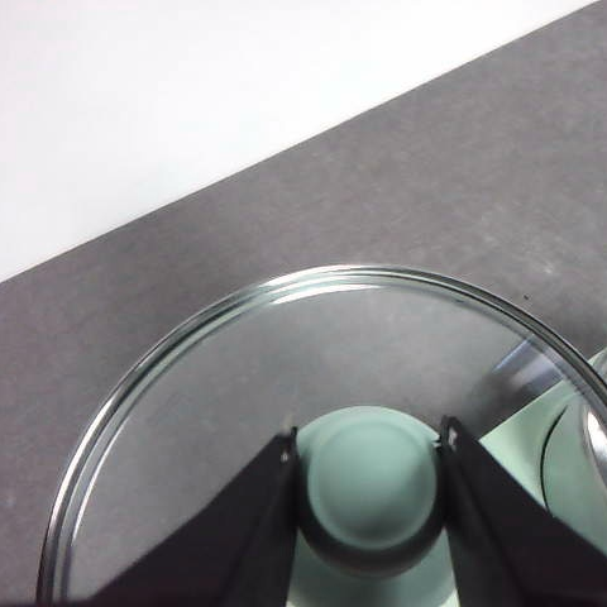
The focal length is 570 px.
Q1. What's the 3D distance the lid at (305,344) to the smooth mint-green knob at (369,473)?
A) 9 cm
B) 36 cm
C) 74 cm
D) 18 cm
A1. B)

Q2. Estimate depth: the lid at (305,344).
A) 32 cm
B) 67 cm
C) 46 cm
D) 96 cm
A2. C)

